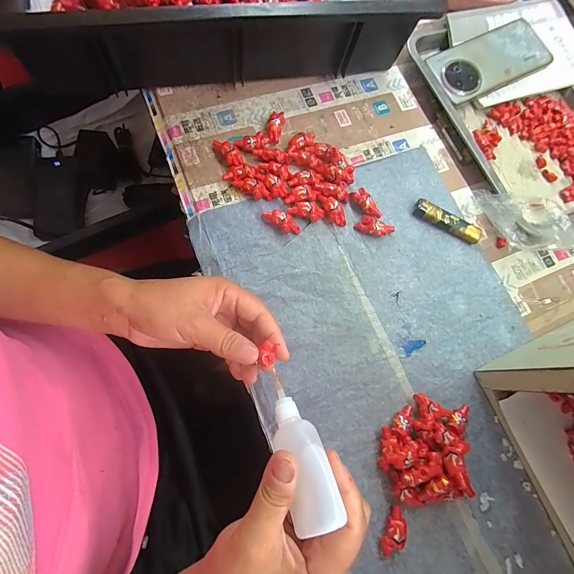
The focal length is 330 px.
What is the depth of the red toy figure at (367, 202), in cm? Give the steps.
Opposite edges: (354, 191), (379, 218)
True size across the view: about 4.1 cm
Apparent size = sqrt((379 - 354)^2 + (218 - 191)^2) = 37 px
Depth = focal length * true size / apparent size = 330 * 4.1 / 37 = 36.6 cm
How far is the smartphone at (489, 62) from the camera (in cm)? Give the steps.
Opposite edges: (436, 85), (540, 38)
True size across the view: about 14.9 cm
Apparent size = sqrt((540 - 436)^2 + (85 - 38)^2) = 114 px
Depth = focal length * true size / apparent size = 330 * 14.9 / 114 = 43.1 cm
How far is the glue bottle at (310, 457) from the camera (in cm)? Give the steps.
Opposite edges: (272, 365), (327, 533)
True size across the view: about 11.8 cm
Apparent size = sqrt((327 - 272)^2 + (533 - 365)^2) = 177 px
Depth = focal length * true size / apparent size = 330 * 11.8 / 177 = 22.0 cm
